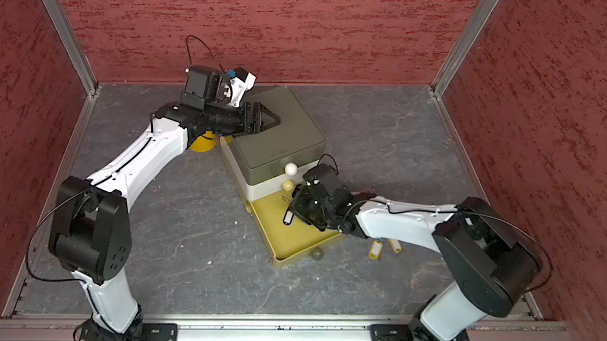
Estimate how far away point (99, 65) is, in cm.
121.2
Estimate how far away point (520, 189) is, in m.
0.904
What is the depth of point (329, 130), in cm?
112.3
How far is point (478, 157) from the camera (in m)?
1.074
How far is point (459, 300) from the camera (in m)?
0.539
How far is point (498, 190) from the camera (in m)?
0.983
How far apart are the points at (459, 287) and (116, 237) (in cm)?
46.6
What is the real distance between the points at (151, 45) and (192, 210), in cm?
53.7
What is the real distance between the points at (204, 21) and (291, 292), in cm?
75.7
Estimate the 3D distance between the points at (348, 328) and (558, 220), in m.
0.515
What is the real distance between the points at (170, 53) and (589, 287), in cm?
116.7
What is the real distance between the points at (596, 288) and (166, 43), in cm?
117.6
